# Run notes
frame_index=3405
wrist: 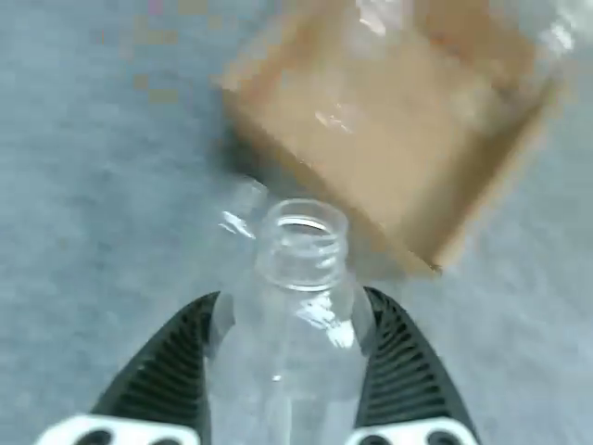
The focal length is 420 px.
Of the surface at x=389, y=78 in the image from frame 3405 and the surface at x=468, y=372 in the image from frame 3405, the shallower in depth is the surface at x=468, y=372 in the image from frame 3405.
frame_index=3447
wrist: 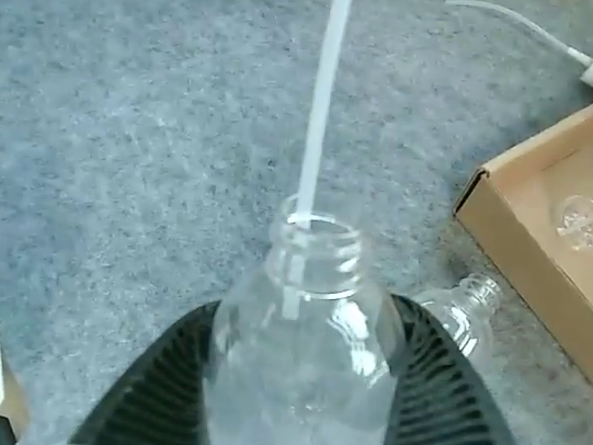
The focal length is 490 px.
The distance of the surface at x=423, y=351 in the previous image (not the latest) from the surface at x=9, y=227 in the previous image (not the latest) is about 24 centimeters.
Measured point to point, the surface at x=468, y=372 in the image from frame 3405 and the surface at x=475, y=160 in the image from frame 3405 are 14 centimeters apart.
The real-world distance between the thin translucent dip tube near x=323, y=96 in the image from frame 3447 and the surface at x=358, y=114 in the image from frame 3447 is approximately 2 centimeters.
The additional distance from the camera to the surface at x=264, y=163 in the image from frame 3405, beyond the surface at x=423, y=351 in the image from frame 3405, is 17 centimeters.
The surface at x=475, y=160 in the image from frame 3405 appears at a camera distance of 29 centimeters.
